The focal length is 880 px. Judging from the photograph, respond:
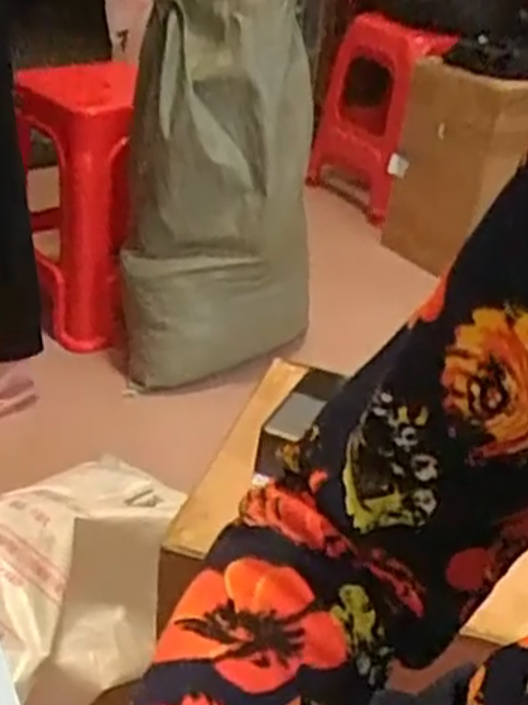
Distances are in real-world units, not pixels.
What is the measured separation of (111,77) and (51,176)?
787mm

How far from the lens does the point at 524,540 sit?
0.335 metres

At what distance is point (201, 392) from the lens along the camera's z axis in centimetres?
176.0

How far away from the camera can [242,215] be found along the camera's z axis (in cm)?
154.5

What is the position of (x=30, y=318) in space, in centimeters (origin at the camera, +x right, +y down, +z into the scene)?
(-47.5, -6.7, 180.0)

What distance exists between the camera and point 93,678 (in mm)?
1028

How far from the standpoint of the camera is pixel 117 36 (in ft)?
6.423

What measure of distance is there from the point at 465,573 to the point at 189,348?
54.62 inches

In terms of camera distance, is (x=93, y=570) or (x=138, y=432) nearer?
(x=93, y=570)

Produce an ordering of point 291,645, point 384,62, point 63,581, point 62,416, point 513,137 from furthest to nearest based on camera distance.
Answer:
point 384,62 → point 513,137 → point 62,416 → point 63,581 → point 291,645

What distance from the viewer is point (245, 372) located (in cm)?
180.2

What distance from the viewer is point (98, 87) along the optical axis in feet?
6.175

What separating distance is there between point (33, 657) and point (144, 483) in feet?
1.529

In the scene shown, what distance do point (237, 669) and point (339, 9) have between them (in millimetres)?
2455

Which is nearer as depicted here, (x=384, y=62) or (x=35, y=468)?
(x=35, y=468)

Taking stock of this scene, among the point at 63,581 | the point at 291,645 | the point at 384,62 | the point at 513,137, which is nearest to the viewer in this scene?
the point at 291,645

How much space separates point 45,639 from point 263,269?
93.8 centimetres

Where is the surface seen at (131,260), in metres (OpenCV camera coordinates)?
(-0.262, -0.179, 1.753)

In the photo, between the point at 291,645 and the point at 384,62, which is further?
the point at 384,62

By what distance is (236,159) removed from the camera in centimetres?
163.5

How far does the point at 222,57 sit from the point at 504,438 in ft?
4.472

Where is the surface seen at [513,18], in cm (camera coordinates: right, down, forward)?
(66.7, -88.6, 244.9)

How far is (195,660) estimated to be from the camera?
0.264m
